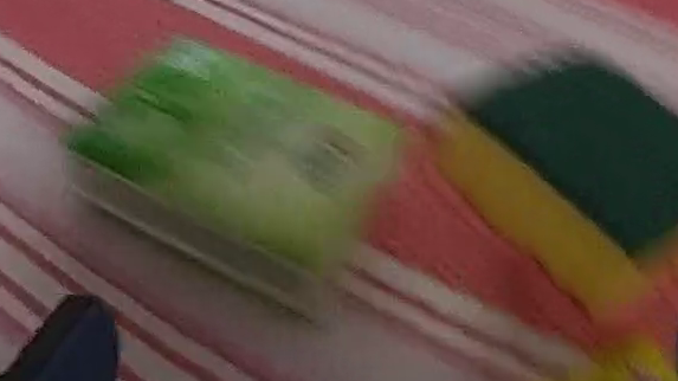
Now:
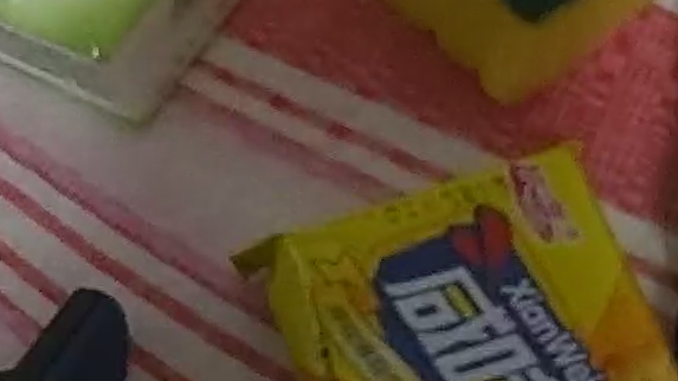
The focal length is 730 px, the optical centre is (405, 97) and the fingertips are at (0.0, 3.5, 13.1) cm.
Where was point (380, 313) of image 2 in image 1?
out of view
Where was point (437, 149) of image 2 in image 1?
[548, 351]
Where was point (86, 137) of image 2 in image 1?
[265, 327]
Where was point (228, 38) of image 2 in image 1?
[373, 249]
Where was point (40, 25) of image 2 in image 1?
[248, 230]
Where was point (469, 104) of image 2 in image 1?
[569, 317]
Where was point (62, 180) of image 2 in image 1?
[245, 362]
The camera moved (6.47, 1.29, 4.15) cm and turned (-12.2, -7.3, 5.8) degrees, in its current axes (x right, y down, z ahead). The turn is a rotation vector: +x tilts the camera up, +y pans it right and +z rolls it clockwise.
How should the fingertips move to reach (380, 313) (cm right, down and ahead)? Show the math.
In image 1: out of view, so can't triangulate
Depth: about 11.2 cm
Right of the camera = (x - centre x) * depth / focal length = (380 - 405) * 11.2 / 730 = -0.4 cm
Down from the camera = (y - centre y) * depth / focal length = (313 - 97) * 11.2 / 730 = 3.3 cm
Offset = (right, down, depth) - fingertips = (-0.4, 3.3, 11.2) - (0.0, 3.5, 13.1) = (-0.4, -0.2, -1.9) cm
Between the fingers? yes
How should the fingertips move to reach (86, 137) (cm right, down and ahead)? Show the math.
In image 1: (265, 327)
Lens distortion: noticeable, but triangulation still works here
With the camera's turn undone = (265, 327) rotated by (12.2, 7.3, -5.8) degrees = (379, 170)
Shift in x = 379 - 86 = 293 px
Pixels from centre = 379 - 405 = -26 px
Depth = (focal length * move right - pixels from centre * move ahead) / shift = (730 * 6.47 - (-26) * 4.15) / 293 = (4723.1 - (-107.9)) / 293 = 4831 / 293 = 16.5 cm
Right of the camera: about -7.7 cm
Down from the camera: about 1.0 cm
Offset = (right, down, depth) - fingertips = (-7.7, 1.0, 16.5) - (0.0, 3.5, 13.1) = (-7.7, -2.5, 3.4) cm
Between the fingers? no
